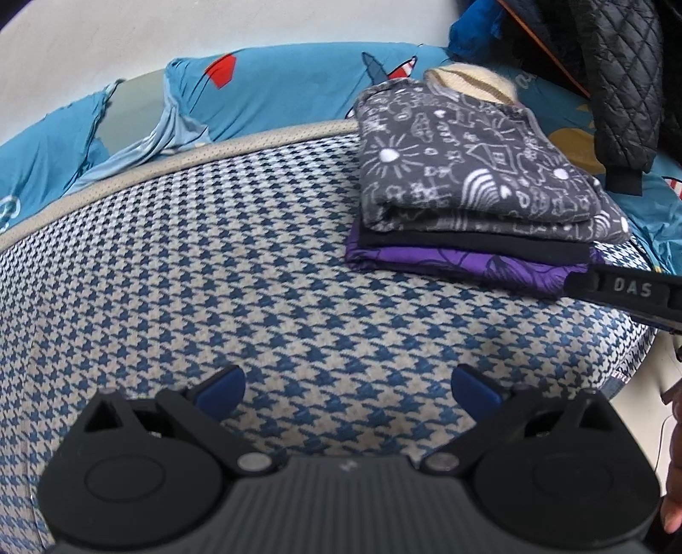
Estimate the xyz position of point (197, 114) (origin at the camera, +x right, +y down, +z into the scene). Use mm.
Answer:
(-250, -298, 423)

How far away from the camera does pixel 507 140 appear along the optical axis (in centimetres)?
27.6

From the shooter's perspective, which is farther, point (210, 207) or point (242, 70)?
point (242, 70)

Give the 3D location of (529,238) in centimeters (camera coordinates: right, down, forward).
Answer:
(17.1, -5.2, 26.2)

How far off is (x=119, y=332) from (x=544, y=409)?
33.2 cm

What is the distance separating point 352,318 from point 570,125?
0.542m

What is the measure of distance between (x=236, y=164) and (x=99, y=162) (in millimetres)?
258

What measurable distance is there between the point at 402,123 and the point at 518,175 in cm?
12.1

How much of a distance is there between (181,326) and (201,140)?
0.347m

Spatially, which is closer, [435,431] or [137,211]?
[435,431]

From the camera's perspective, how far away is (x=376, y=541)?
39mm

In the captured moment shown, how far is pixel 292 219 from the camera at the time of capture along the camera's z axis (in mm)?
355

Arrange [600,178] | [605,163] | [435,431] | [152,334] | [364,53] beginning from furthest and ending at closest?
[364,53] → [600,178] → [605,163] → [152,334] → [435,431]

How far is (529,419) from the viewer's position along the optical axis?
0.074 m

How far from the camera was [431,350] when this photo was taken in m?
0.250

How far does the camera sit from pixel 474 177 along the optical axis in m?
0.236

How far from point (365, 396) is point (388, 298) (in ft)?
0.312

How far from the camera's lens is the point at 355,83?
1.640 ft

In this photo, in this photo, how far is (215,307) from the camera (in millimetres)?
275

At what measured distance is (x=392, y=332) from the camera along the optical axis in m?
0.261

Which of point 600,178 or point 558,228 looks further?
point 600,178

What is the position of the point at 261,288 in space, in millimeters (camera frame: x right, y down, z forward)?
(-81, -6, 290)

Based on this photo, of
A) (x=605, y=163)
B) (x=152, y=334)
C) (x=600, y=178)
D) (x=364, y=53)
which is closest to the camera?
(x=152, y=334)
